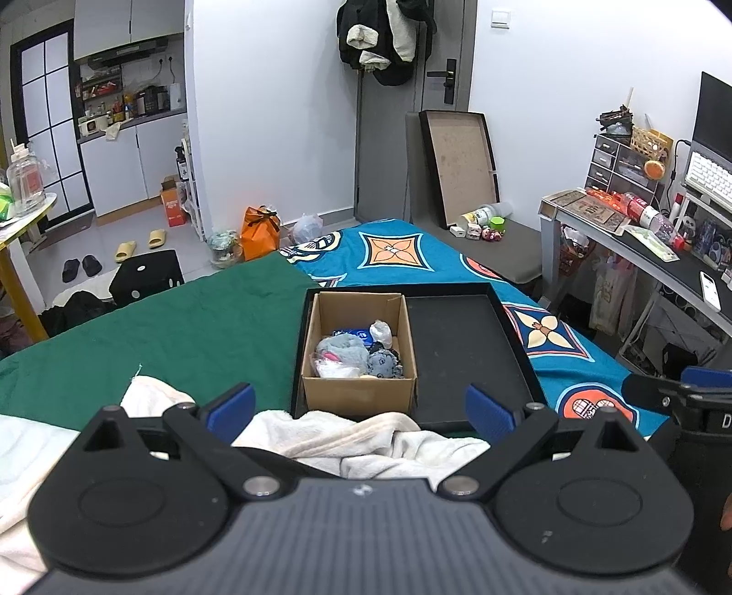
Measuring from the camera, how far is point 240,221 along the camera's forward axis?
169.6 centimetres

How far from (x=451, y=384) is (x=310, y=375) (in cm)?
23.8

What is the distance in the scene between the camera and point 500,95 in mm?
1025

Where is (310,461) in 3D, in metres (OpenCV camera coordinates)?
(-0.060, 0.191, 0.382)

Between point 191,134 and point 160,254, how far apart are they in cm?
63.2

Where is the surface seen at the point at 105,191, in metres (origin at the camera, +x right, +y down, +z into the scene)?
(-2.000, -0.885, 2.007)

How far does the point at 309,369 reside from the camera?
1.543 feet

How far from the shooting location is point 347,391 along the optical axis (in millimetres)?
435

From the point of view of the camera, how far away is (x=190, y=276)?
1.55 metres

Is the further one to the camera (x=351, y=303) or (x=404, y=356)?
(x=351, y=303)

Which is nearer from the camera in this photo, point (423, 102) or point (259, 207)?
point (423, 102)

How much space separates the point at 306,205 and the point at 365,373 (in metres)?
1.57

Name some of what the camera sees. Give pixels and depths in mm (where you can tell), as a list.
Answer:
- crumpled cream-white fleece towel (347, 440): 388 mm
- label (357, 334)
- shallow black rectangular tray (462, 348): 612 mm
- dark green bedsheet (182, 330): 640 mm

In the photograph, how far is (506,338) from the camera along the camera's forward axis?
0.63 m

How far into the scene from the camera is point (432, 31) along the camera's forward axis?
1073 millimetres

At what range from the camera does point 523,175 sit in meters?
1.10

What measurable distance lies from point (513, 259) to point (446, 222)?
0.26 meters

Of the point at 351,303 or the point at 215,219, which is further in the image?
the point at 215,219
